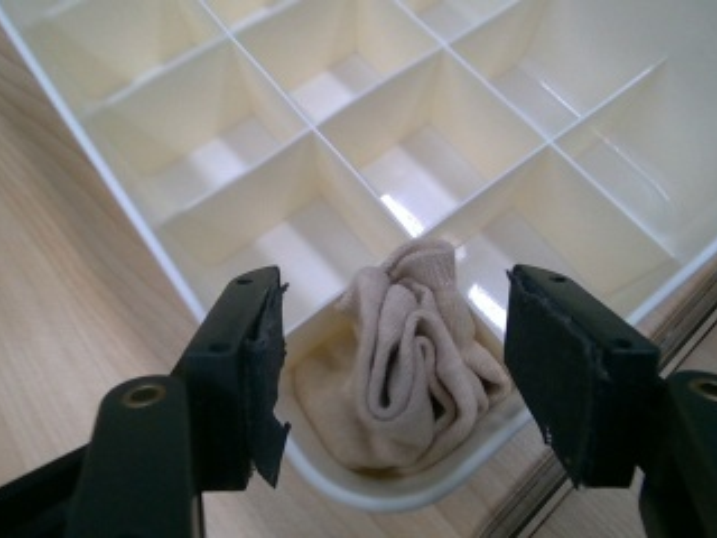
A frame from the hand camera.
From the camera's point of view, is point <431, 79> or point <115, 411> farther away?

Point <431, 79>, it's more distant.

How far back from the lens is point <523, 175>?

The camera is 19.4 cm from point <523, 175>.

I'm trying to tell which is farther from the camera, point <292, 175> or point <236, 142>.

I think point <236, 142>.

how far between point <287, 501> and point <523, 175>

About 15.4 cm.

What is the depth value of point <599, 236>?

The depth is 18.9 cm.

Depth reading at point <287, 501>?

The camera is 17.9 cm from point <287, 501>.

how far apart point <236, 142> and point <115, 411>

~19.1 cm

